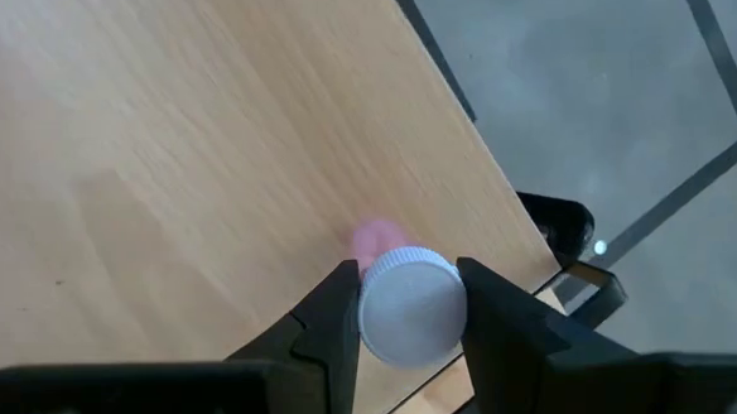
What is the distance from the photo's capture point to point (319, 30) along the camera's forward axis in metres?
0.15

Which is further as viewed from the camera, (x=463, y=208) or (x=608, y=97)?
(x=608, y=97)

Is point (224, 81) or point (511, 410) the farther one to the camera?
point (224, 81)

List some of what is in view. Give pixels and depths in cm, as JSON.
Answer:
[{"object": "white-capped pink bottle", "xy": [410, 303], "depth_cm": 9.1}]

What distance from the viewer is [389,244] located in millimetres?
161

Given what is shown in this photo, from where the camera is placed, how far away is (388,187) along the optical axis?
0.16 metres

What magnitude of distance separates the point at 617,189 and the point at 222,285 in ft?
4.83

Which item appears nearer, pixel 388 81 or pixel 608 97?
pixel 388 81

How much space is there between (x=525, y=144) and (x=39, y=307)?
1.27 meters

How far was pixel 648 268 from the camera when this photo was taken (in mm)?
1382

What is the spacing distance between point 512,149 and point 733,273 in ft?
3.33

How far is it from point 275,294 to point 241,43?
0.09m

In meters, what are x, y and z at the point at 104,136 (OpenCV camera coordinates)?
(-0.089, -0.024, 0.137)

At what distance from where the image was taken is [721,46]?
1.36m

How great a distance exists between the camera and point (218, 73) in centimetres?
14.3

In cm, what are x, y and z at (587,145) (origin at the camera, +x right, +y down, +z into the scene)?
(69.7, -19.5, 128.9)

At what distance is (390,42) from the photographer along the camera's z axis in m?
0.15

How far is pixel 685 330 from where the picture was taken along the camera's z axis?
1.45 m
